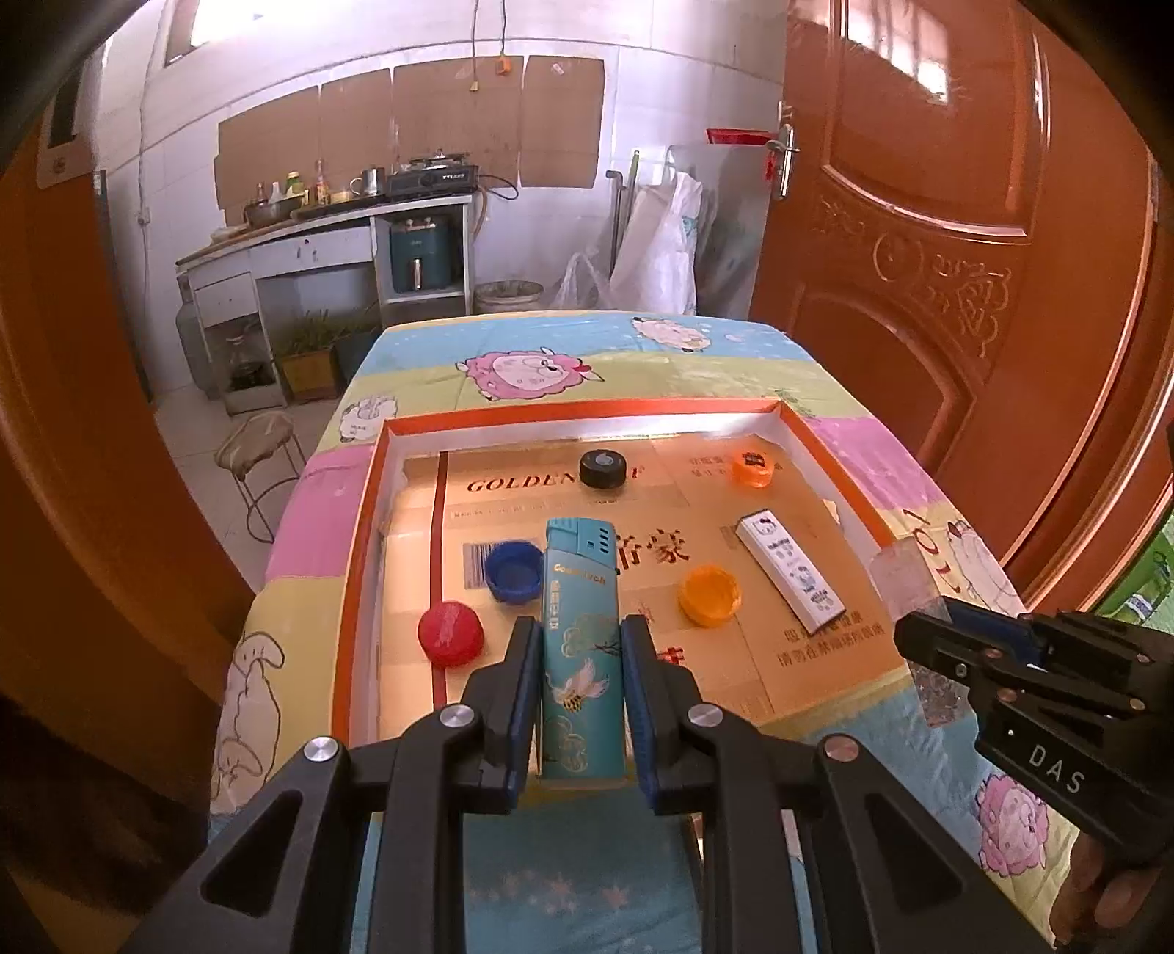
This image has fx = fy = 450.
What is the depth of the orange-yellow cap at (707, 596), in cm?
22.9
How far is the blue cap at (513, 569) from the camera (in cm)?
22.5
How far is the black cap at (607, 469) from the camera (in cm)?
28.1
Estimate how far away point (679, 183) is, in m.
1.07
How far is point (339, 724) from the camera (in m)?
0.14
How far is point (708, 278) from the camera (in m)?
1.45
